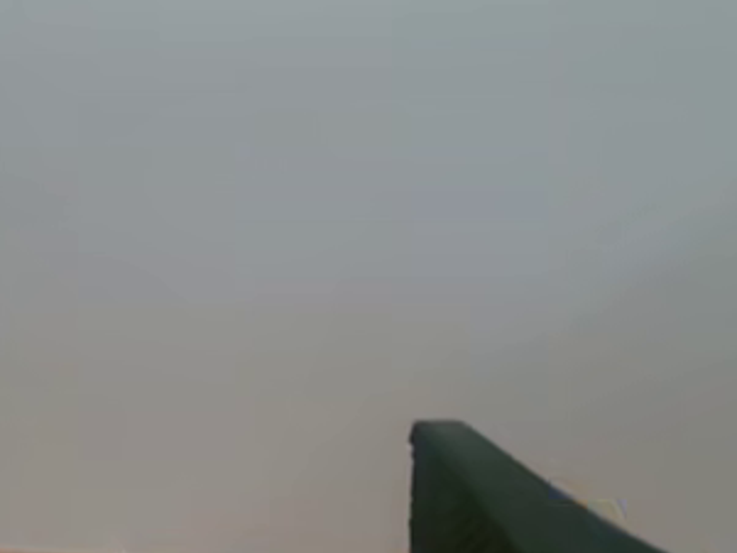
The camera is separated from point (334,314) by 46.9 centimeters.
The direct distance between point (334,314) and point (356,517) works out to 11.0 centimeters.
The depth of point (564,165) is 44.8 centimeters.
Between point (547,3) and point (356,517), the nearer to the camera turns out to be point (547,3).
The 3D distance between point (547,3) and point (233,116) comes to 14.9 centimeters.
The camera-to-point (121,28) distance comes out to 43.5 centimeters.
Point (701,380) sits 47.3 centimeters from the camera.
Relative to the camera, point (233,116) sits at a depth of 44.5 centimeters.
